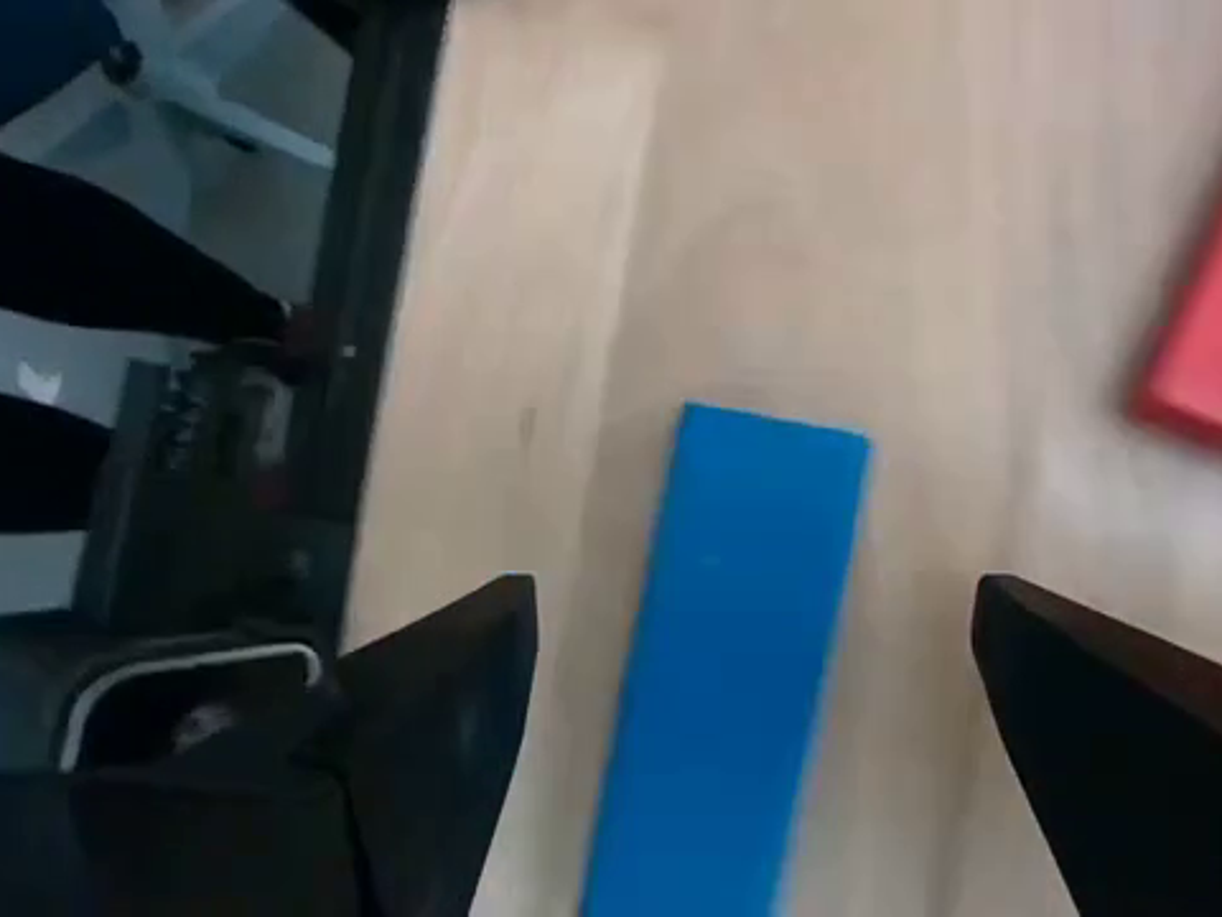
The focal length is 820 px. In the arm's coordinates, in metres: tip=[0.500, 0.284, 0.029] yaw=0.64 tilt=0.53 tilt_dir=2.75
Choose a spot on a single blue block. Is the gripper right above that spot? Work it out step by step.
Single blue block: pixel (731, 650)
Where the gripper would land: (773, 600)
Offset right in the image ≈ -0.006 m
Offset up in the image ≈ -0.007 m
Image right, in the arm's axes = (cos(yaw), sin(yaw)) = (cos(0.64), sin(0.64)) = (0.802, 0.597)
Image up, in the arm's axes = (-sin(yaw), cos(yaw)) = (-0.597, 0.802)
Move = offset right · image right + offset up · image up = -0.006 · (0.802, 0.597) + (-0.007) · (-0.597, 0.802) = (-0.001, -0.009) m
Goal = tip + move = (0.500, 0.284) + (-0.001, -0.009) = (0.499, 0.275) m
Distance to move = √((-0.001)² + (-0.009)²) = 0.009 m
Lined up (within 0.02 m)? 0.009 < 0.02, so yes
